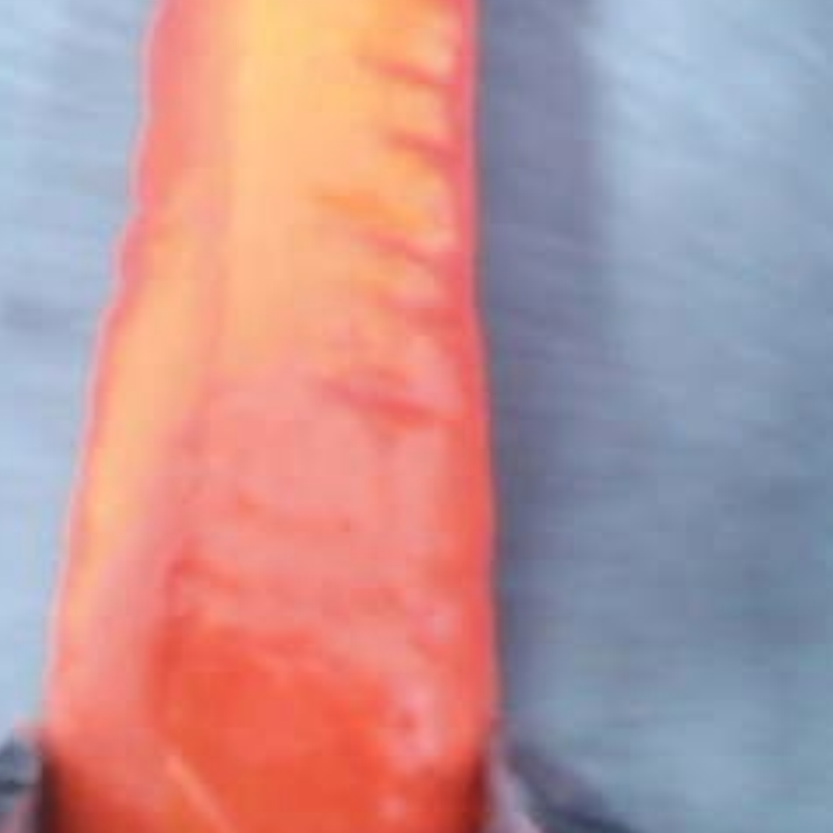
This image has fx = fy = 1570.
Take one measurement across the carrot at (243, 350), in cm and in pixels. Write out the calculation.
Real size ≈ 3.3 cm
Endpoints: (99, 350), (481, 350)
Size in pixels = 481 - 99 = 382 px
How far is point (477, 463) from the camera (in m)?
0.132
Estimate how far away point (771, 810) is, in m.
0.160
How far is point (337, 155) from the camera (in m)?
0.132
